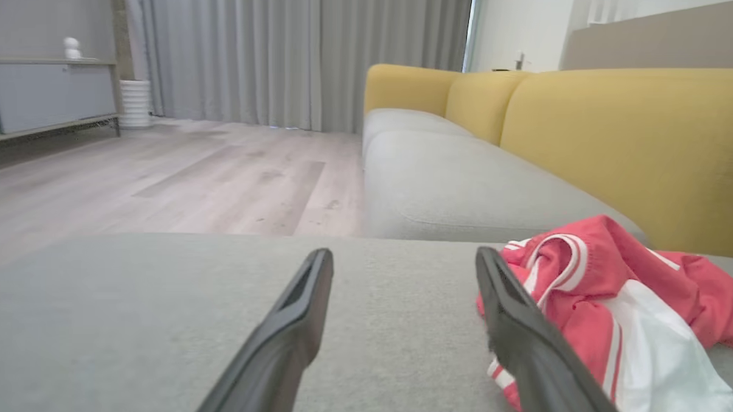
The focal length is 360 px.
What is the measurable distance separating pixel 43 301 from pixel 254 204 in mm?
1323

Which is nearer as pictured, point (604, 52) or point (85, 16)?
point (604, 52)

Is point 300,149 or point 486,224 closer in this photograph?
point 486,224

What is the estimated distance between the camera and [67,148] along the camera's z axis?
2.274m

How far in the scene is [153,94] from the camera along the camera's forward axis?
3.614m

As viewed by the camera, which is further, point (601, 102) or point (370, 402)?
point (601, 102)

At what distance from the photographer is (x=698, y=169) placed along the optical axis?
2.056 feet

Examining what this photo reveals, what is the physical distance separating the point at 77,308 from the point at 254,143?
8.723 feet

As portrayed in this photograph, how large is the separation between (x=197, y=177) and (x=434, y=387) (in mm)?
1935

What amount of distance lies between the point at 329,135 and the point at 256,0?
1.328 meters

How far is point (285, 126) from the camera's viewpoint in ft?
12.179

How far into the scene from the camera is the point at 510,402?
196 millimetres

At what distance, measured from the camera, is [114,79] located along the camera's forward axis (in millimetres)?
2591

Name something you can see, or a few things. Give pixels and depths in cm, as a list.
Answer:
- yellow backrest [667,141]: 70.5 cm

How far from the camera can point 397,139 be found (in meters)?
1.352

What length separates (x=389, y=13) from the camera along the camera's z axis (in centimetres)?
339.4

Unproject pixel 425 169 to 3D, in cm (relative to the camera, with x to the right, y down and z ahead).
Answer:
(15.2, -9.4, 91.3)

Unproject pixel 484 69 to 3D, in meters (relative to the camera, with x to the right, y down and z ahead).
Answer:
(0.955, -1.108, 2.904)
